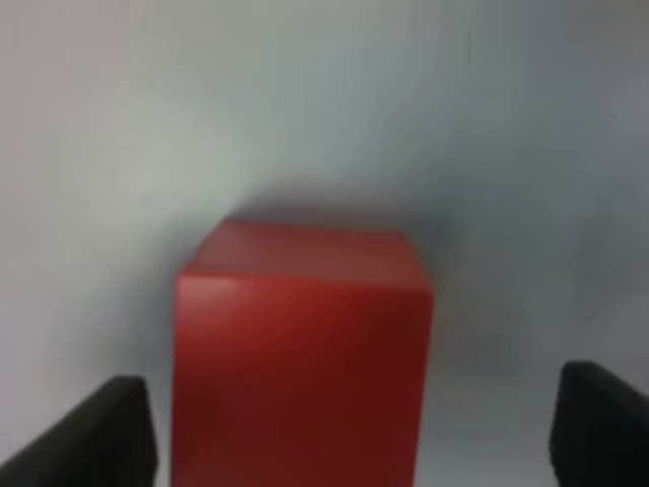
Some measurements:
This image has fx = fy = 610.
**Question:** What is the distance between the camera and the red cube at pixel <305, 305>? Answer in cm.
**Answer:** 9.7

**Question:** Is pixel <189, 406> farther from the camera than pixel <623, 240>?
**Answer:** No

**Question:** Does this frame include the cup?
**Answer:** No

